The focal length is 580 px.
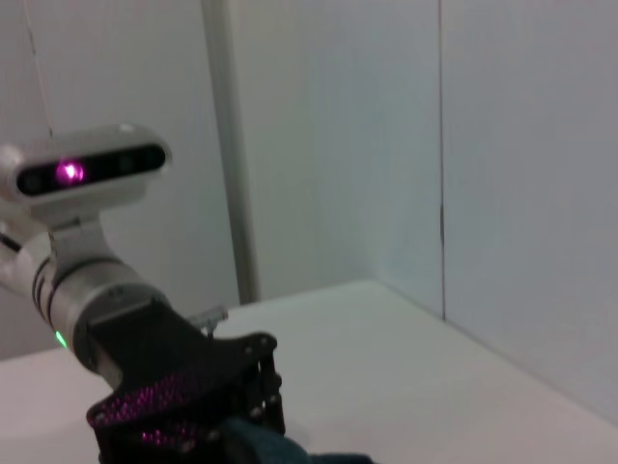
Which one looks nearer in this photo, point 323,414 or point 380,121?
point 323,414

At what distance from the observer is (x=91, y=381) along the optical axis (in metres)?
0.64

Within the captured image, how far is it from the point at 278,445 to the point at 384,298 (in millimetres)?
563

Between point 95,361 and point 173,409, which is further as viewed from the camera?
point 95,361

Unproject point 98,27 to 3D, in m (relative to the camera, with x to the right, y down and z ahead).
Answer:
(-0.420, -0.401, 1.145)

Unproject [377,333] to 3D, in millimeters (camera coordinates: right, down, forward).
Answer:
(73, 118, 692)

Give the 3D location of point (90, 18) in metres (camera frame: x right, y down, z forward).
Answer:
(-0.434, -0.414, 1.136)

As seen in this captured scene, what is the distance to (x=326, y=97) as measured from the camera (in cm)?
86.4

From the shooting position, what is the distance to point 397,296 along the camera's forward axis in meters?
0.79

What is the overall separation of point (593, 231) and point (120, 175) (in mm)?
375

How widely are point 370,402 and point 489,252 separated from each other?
0.648 ft

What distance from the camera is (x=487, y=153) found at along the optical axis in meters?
0.58

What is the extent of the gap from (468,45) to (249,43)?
2.001 feet

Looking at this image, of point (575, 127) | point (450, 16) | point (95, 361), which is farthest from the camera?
point (450, 16)

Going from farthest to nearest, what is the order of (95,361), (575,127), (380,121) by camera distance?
1. (380,121)
2. (575,127)
3. (95,361)

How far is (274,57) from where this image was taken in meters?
1.00

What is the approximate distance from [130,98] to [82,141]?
2.987 feet

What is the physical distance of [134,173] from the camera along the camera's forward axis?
364 millimetres

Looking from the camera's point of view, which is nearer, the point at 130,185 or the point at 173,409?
the point at 173,409

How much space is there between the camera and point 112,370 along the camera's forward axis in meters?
0.30

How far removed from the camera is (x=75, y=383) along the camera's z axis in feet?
2.10

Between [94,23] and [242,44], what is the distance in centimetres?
29.2

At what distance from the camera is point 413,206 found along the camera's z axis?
0.72 metres
